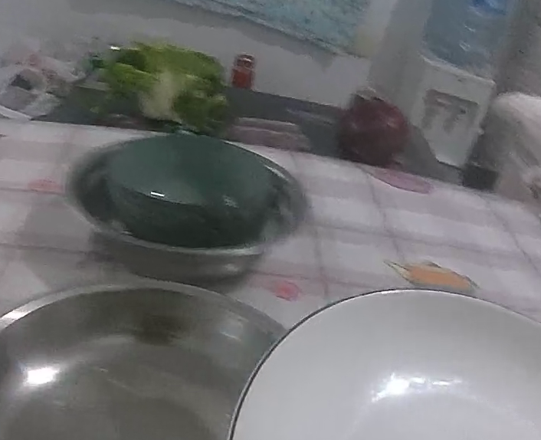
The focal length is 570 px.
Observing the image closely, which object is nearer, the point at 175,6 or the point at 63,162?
the point at 63,162

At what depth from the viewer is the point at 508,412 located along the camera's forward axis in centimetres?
20.6

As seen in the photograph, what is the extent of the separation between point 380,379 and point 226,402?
0.12 meters

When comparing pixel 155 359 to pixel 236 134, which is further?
pixel 236 134

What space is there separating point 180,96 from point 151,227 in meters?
0.39

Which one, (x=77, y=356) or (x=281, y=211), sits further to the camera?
(x=281, y=211)

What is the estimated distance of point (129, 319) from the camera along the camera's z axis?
1.001 ft

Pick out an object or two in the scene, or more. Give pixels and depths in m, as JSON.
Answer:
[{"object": "large steel basin", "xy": [83, 398], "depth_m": 0.274}, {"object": "smaller steel bowl", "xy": [167, 252], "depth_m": 0.335}, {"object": "white plate", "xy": [443, 421], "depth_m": 0.199}, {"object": "green bowl", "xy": [186, 191], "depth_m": 0.371}]

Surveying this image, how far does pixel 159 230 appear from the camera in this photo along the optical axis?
35.6cm

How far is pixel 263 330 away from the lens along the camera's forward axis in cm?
30.6

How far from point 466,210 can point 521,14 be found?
1717 millimetres

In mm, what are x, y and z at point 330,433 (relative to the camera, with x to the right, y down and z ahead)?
(21, 71, 182)

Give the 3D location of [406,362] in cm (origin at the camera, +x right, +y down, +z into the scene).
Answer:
(5.2, 5.3, 21.0)

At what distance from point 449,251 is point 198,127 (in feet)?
1.22

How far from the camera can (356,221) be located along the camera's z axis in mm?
508

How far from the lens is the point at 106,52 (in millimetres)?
2009

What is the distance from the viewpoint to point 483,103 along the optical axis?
6.442 ft

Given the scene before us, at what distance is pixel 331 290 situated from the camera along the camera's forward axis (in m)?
0.41
